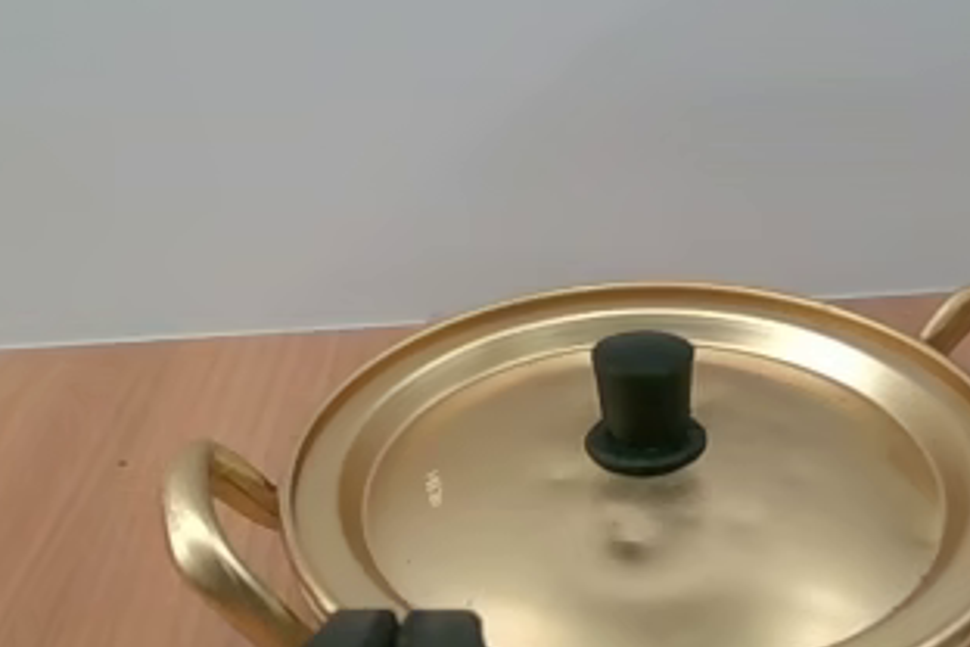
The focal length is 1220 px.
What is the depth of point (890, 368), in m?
0.306
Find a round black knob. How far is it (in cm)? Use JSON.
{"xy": [648, 437], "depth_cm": 27.0}
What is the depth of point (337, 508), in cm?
26.8
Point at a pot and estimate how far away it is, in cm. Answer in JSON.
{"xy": [732, 517], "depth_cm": 25.6}
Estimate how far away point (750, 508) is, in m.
0.258
